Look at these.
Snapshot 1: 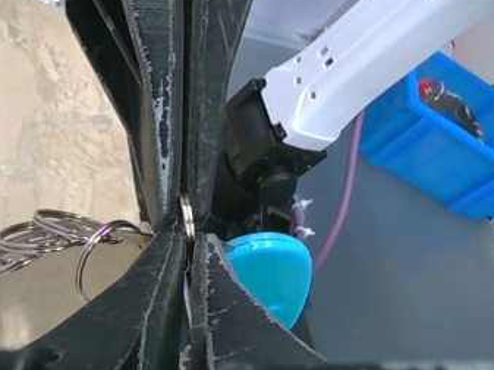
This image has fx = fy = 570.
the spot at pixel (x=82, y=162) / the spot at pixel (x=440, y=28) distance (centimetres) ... 32.3
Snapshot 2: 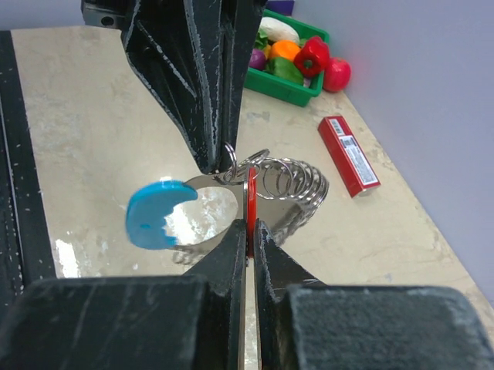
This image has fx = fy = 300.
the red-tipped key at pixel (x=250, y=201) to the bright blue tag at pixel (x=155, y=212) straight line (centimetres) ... 5.0
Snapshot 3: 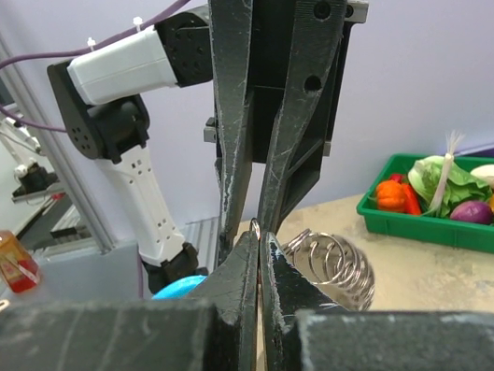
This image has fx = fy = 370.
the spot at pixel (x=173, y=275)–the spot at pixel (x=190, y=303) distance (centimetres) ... 58.8
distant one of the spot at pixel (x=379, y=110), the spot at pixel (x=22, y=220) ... spot at pixel (x=22, y=220)
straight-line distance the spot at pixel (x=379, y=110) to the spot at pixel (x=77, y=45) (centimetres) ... 64.7
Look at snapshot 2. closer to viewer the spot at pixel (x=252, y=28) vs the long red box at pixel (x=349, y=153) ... spot at pixel (x=252, y=28)
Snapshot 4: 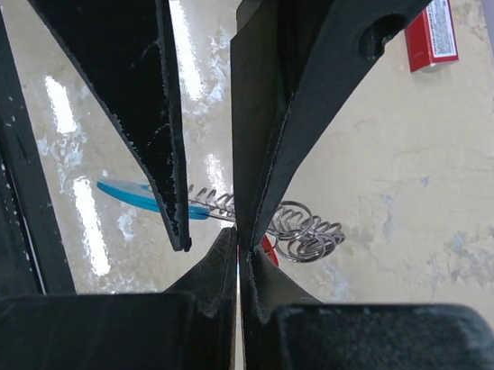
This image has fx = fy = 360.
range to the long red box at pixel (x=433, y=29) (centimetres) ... 51.2
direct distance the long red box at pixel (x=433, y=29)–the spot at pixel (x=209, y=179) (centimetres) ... 38.5
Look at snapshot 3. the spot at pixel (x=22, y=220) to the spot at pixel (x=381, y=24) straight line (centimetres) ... 283.7
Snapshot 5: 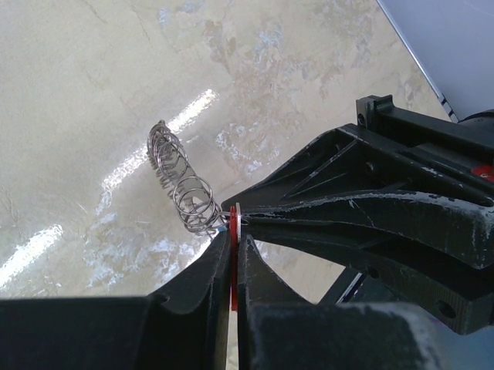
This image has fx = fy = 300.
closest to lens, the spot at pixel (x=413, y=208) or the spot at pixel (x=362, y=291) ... spot at pixel (x=413, y=208)
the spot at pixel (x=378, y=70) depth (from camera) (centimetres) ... 51.7
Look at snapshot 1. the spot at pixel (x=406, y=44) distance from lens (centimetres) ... 39.2
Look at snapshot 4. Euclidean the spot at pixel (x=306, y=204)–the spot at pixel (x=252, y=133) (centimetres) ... 41.8
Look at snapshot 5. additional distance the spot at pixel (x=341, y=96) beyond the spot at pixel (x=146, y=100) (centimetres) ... 10.8
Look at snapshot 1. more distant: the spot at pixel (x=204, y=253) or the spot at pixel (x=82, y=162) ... spot at pixel (x=82, y=162)
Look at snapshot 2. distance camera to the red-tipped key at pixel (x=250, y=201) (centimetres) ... 13.5
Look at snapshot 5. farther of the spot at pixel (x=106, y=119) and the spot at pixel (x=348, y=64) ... spot at pixel (x=348, y=64)
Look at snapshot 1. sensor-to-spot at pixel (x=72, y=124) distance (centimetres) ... 53.3
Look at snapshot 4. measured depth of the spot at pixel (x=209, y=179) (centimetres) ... 48.0
